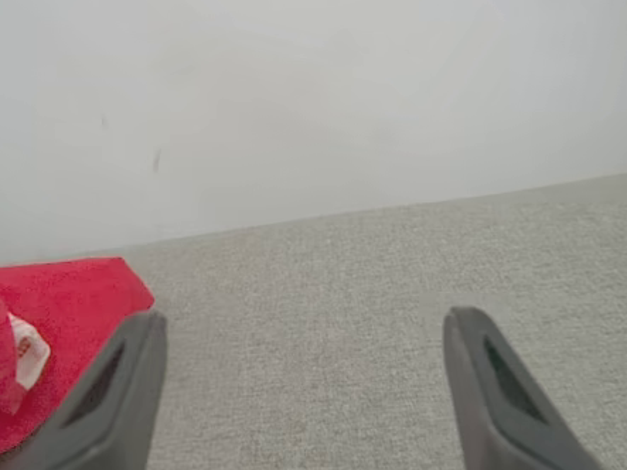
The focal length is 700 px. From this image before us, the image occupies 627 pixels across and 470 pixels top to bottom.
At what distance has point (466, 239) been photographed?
360 mm

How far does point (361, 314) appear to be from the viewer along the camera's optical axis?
30.2 cm

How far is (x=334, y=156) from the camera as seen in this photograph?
0.57 m

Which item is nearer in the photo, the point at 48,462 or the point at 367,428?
the point at 48,462

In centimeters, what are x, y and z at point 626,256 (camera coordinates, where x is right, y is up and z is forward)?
(14.5, -1.0, 32.0)

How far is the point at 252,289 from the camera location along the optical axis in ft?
1.10

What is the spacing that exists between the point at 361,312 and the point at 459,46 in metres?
0.30

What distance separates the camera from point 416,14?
0.53m

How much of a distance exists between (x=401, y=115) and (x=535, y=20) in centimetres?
11.8

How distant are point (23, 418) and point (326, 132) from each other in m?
0.38

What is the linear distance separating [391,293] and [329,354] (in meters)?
0.05

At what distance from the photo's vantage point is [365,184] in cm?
57.7

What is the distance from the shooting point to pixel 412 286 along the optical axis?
0.32m

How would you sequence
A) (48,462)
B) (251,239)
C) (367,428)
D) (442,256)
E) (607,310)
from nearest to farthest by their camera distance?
(48,462) → (367,428) → (607,310) → (442,256) → (251,239)

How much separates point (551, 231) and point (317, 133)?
0.25 meters

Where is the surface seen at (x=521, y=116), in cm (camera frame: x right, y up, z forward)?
(16.3, 9.2, 55.4)

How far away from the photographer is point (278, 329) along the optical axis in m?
0.30

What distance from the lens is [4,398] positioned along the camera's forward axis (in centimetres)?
21.4

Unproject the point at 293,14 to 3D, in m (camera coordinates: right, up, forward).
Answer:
(-0.014, 0.160, 0.528)

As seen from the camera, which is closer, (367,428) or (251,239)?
(367,428)

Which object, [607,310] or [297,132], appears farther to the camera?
[297,132]

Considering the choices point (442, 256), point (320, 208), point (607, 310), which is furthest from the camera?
point (320, 208)

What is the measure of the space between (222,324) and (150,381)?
21.0cm
